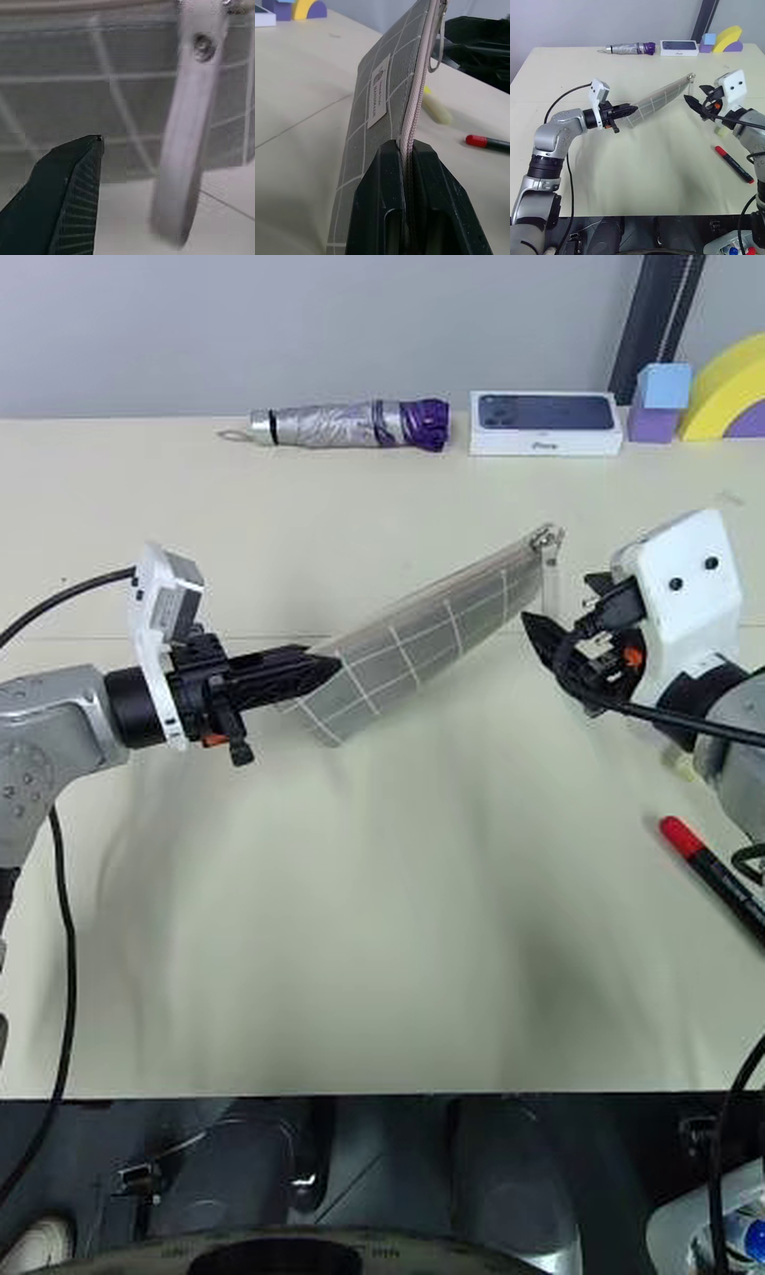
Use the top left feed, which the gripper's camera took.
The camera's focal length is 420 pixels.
Looking at this photo, what's the depth of the zip pull strap located at 182,142? Answer in cm. 11.4
Please tell me the depth of pixel 32,61 as seen from the camera. Answer in cm. 13.6
Guess how far pixel 105,11 is from the lens. Answer in cm. 12.4
Is it more than 4.1 cm from the camera to pixel 49,218? Return a boolean. true
Is the distance from the camera to pixel 41,83 smaller than the distance from the camera to pixel 55,166? Return a boolean. false
What's the distance between the zip pull strap located at 182,142 and pixel 99,73? Answer in cm. 4.1
